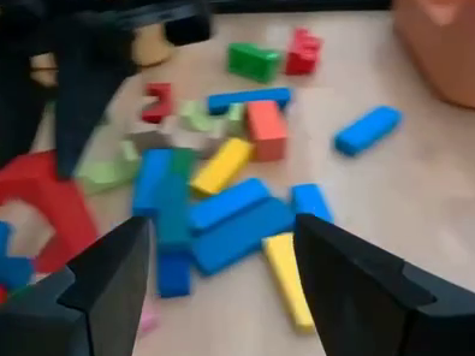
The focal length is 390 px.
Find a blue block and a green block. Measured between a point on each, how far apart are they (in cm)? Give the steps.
Blue block: pixel (370, 128), depth ≈ 38.3 cm
Green block: pixel (254, 61), depth ≈ 47.1 cm
Gap in the image plane ≈ 13.2 cm
Depth gap = 47.1 - 38.3 = 8.8 cm
Straight-line distance = sqrt(gap in the image plane^2 + depth gap^2) = sqrt(13.2^2 + 8.8^2) = 15.9 cm
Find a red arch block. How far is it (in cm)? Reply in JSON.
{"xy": [27, 182], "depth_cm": 18.4}
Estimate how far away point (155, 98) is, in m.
0.43
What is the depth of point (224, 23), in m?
0.60
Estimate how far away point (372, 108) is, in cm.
42.5
